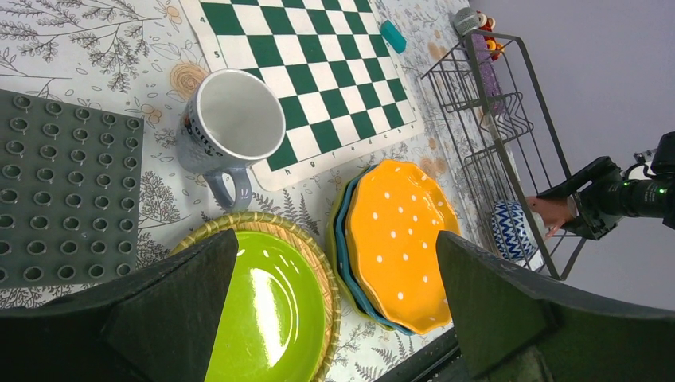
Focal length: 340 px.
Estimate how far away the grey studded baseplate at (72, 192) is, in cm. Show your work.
Physical span ≈ 12.6 cm
Endpoints: (72, 104), (72, 284)
Span in the image = 284 − 104 = 180 px
Distance = focal length × physical span / span in the image = 340 × 12.6 / 180 = 23.8 cm
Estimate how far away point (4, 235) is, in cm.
20.5
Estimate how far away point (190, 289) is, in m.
0.10
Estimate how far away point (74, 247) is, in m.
0.23
